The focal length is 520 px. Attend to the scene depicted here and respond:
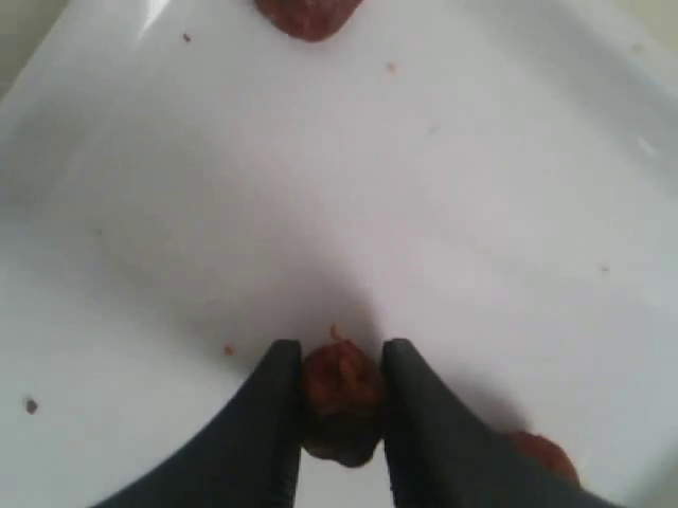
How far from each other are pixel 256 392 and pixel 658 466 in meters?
0.11

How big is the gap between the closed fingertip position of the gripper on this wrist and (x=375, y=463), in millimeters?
31

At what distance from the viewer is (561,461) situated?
0.12m

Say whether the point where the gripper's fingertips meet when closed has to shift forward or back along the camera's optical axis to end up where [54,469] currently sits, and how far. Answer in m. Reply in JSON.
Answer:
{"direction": "forward", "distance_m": 0.019}

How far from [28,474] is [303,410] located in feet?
0.28

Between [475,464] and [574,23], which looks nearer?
[475,464]

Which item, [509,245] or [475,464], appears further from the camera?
[509,245]

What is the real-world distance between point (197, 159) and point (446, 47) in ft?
0.21

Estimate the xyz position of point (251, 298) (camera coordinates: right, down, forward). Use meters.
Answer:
(-0.021, 0.016, 0.130)

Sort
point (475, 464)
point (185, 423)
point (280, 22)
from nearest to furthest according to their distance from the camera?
point (475, 464) → point (280, 22) → point (185, 423)

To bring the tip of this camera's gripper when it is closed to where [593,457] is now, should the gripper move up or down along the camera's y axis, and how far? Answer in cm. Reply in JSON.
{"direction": "down", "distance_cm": 2.2}

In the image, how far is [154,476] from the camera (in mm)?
68

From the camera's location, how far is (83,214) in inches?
5.07

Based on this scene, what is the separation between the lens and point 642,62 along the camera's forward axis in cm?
11.5

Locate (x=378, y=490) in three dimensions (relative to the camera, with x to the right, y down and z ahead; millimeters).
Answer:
(11, 66, 136)

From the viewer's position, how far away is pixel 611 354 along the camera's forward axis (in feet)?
0.42

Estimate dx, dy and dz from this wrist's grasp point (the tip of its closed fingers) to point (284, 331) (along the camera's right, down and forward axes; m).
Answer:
(-0.015, -0.009, 0.011)

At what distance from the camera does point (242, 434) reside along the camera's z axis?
3.10 inches

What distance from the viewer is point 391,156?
0.12 metres

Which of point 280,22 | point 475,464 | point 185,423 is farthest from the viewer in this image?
point 185,423

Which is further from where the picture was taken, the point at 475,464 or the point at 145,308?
the point at 145,308

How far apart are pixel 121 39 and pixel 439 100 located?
0.244 feet

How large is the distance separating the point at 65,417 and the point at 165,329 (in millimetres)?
36

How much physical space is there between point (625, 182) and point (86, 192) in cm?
12.8

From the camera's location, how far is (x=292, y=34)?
11.6 cm

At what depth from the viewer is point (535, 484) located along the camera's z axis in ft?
0.21

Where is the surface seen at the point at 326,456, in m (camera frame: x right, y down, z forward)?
(-0.002, 0.046, 0.109)
